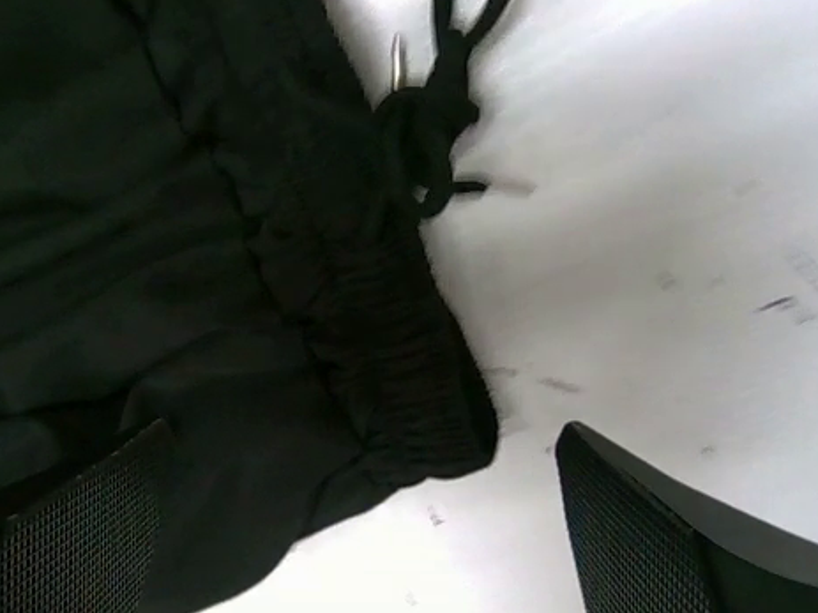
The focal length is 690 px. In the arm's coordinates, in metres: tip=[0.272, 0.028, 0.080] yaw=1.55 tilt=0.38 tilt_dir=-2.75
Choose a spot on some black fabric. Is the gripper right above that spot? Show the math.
Black fabric: at (103, 225)
Spot straight below the gripper: (397, 337)
Offset right in the picture ≈ -0.077 m
Offset up in the picture ≈ 0.029 m
Picture right, in the arm's axes = (cos(yaw), sin(yaw)) = (cos(1.55), sin(1.55)) = (0.021, 1.000)
Picture up, in the arm's axes = (-sin(yaw), cos(yaw)) = (-1.000, 0.021)
Move = offset right · picture right + offset up · picture up = -0.077 · (0.021, 1.000) + 0.029 · (-1.000, 0.021) = (-0.031, -0.076) m
Goal = tip + move = (0.272, 0.028) + (-0.031, -0.076) = (0.241, -0.048) m
Distance to move = √((-0.031)² + (-0.076)²) = 0.082 m
Lined up (within 0.02 m)? 0.082 ≥ 0.02, so no
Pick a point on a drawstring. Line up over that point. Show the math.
Drawstring: at (421, 119)
Spot straight below the gripper: (397, 337)
Offset right in the picture ≈ 0.005 m
Offset up in the picture ≈ 0.057 m
Picture right, in the arm's axes = (cos(yaw), sin(yaw)) = (cos(1.55), sin(1.55)) = (0.021, 1.000)
Picture up, in the arm's axes = (-sin(yaw), cos(yaw)) = (-1.000, 0.021)
Move = offset right · picture right + offset up · picture up = 0.005 · (0.021, 1.000) + 0.057 · (-1.000, 0.021) = (-0.057, 0.006) m
Goal = tip + move = (0.272, 0.028) + (-0.057, 0.006) = (0.215, 0.034) m
Distance to move = √((-0.057)² + 0.006²) = 0.057 m
Lined up already (within 0.02 m)? 0.057 ≥ 0.02, so no
